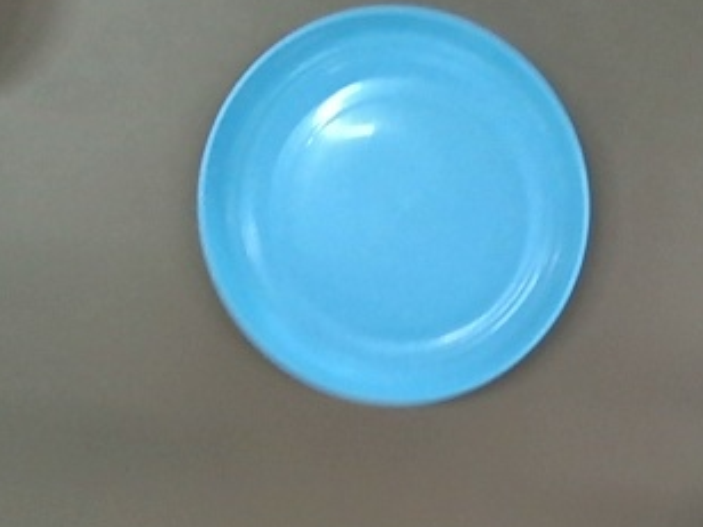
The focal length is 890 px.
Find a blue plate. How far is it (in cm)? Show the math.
Location: (396, 204)
Edge pixels: (332, 392), (457, 16)
Apparent size = sqrt((457 - 332)**2 + (392 - 16)**2) = 396 px
True size ~ 20.5 cm
Depth = focal length * true size / apparent size = 890 * 20.5 / 396 = 46.1 cm
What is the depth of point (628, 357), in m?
0.487
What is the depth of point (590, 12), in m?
0.451
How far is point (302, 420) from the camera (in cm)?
49.9
